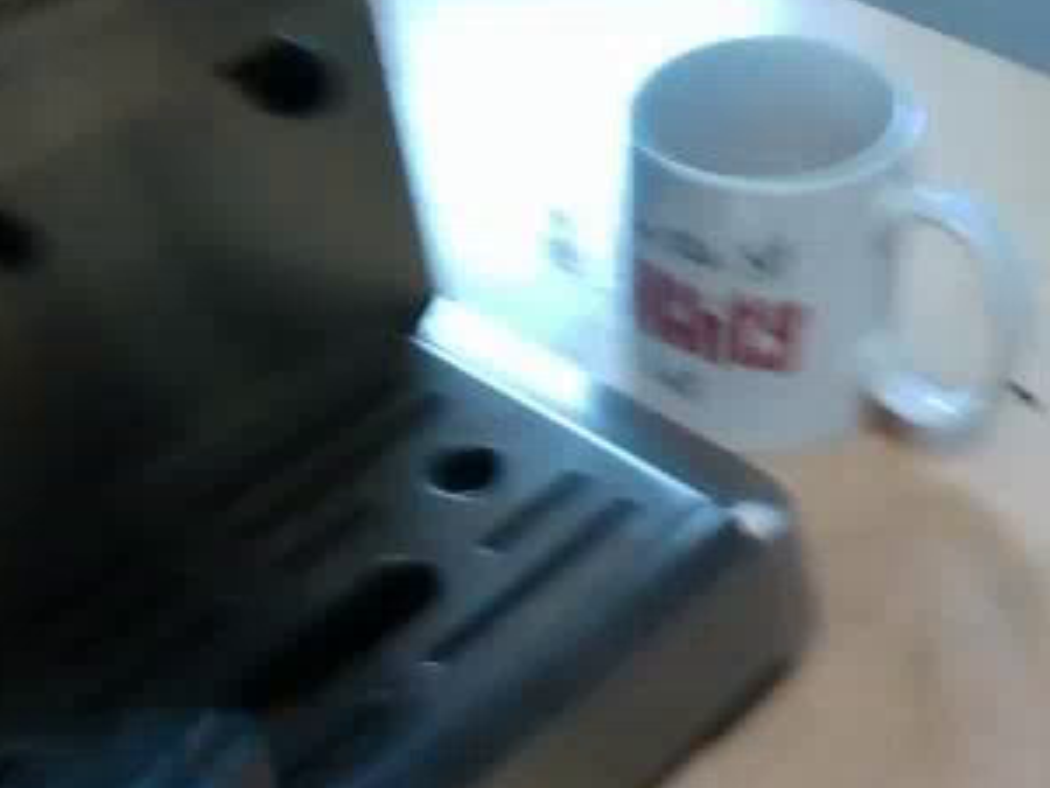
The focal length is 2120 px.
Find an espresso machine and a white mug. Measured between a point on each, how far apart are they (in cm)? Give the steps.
Espresso machine: at (148, 632), depth ≈ 45.9 cm
White mug: at (768, 201), depth ≈ 54.0 cm
Offset across the image ≈ 16.5 cm
Depth offset = 54.0 − 45.9 = 8.1 cm
Straight-line distance = √(offset across the image² + depth offset²) = √(16.5² + 8.1²) = 18.4 cm
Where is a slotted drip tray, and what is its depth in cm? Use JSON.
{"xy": [481, 614], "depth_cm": 46.6}
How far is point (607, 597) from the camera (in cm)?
47.1
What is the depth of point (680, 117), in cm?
59.4
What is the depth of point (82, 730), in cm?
43.7
